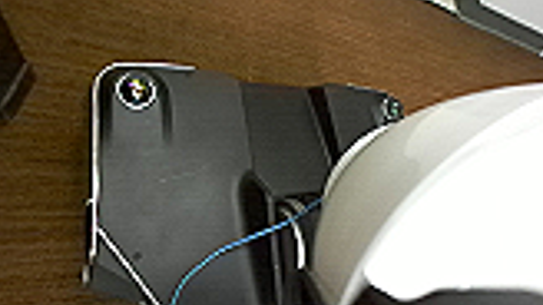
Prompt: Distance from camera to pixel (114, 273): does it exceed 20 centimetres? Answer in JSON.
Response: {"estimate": true}

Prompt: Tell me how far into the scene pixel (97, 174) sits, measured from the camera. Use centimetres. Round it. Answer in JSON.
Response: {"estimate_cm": 41}

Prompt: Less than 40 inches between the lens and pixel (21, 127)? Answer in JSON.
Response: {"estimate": true}

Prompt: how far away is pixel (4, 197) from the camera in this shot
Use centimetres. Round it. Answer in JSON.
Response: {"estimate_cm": 53}

